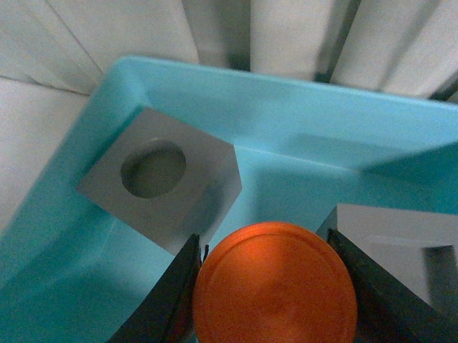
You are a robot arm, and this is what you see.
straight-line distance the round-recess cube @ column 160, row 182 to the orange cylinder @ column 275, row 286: 148 mm
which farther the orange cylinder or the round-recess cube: the round-recess cube
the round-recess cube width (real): 112 mm
